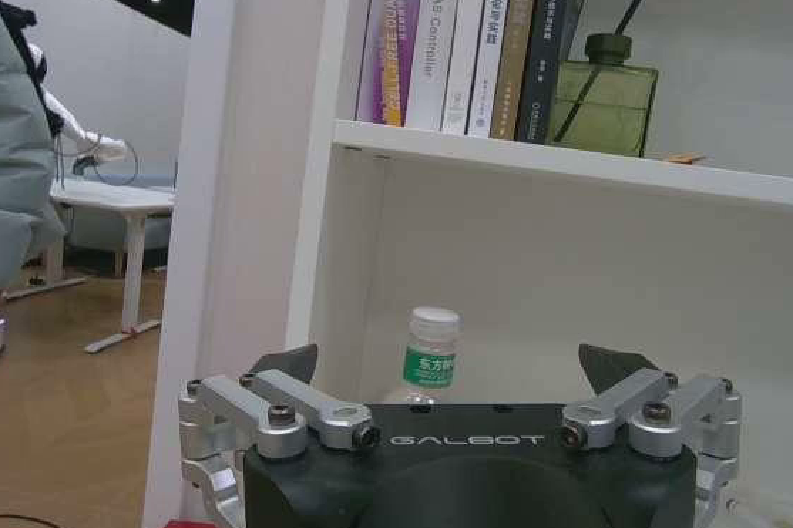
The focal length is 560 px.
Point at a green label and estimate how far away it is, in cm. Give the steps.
Position in the image: (426, 369)
Edge pixels: (405, 365), (451, 373)
Size in pixels = sqrt((451 - 405)^2 + (373 - 365)^2) = 47 px
Actual size ≈ 3.7 cm
Depth = focal length * actual size / size in pixels = 560 * 3.7 / 47 = 44.1 cm
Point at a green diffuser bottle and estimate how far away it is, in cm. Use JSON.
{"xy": [604, 97], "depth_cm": 49.9}
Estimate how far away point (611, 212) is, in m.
0.629
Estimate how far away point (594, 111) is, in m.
0.502
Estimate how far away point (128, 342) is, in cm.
285.8
